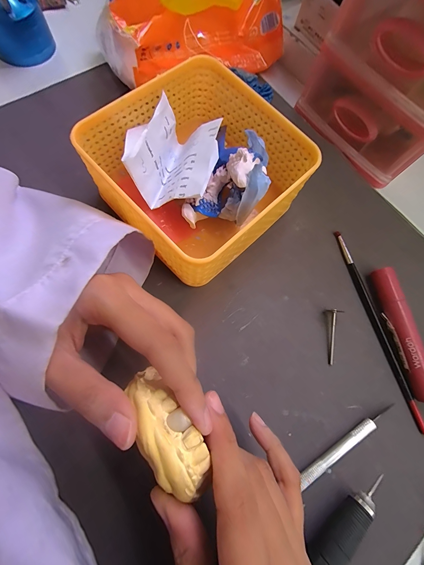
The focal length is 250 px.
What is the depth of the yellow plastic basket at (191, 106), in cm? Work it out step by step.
Edges: (127, 93), (264, 233)
True size ≈ 15.6 cm
Apparent size = √((264 − 127)² + (233 − 93)²) = 196 px
Distance = focal length × true size / apparent size = 250 × 15.6 / 196 = 19.9 cm
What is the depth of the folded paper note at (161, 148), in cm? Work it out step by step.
Edges: (163, 92), (151, 209)
True size ≈ 9.2 cm
Apparent size = √((163 − 151)² + (209 − 92)²) = 118 px
Distance = focal length × true size / apparent size = 250 × 9.2 / 118 = 19.5 cm
